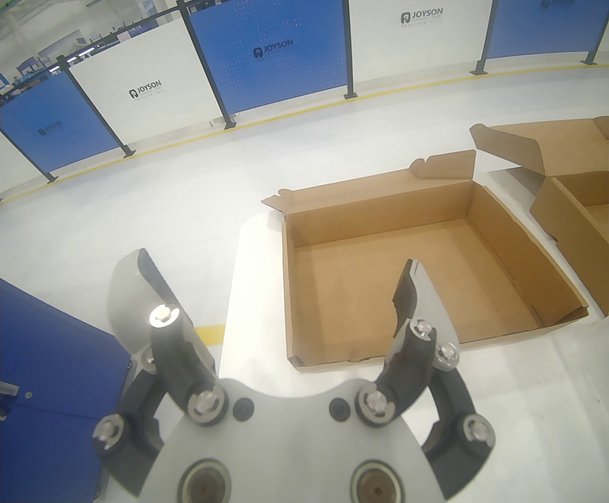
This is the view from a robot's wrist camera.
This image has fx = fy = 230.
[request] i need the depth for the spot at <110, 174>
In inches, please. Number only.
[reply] 106.2
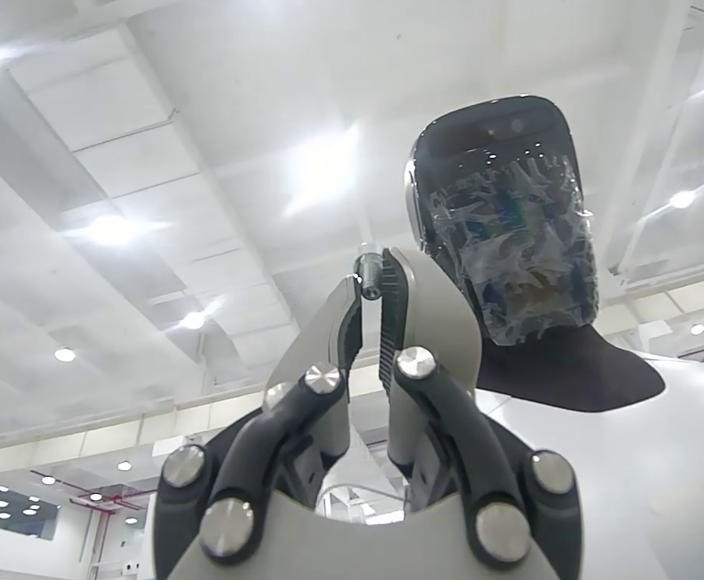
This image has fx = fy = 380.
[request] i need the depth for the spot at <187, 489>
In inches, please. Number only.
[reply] 2.7
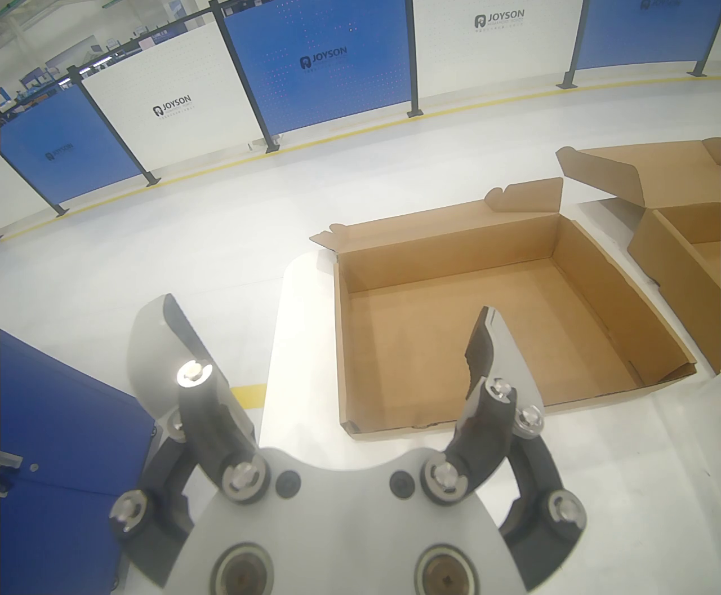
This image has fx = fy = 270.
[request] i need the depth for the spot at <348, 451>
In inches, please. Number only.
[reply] 11.1
